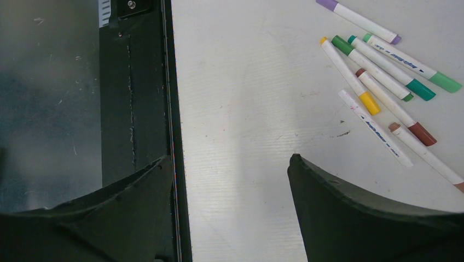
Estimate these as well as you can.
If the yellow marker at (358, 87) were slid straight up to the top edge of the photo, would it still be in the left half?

No.

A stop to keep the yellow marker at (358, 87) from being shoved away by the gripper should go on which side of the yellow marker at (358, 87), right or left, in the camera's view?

Right.

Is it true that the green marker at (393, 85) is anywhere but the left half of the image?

Yes.

